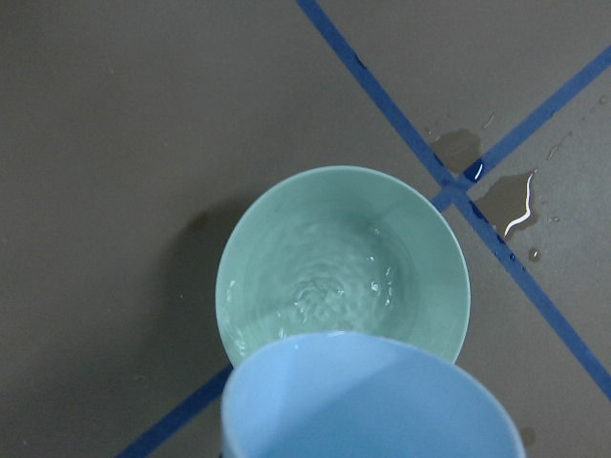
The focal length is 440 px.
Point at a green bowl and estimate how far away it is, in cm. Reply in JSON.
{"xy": [342, 248], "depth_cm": 25.0}
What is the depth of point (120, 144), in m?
0.248
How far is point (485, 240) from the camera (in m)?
0.264
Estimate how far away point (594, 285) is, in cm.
26.8
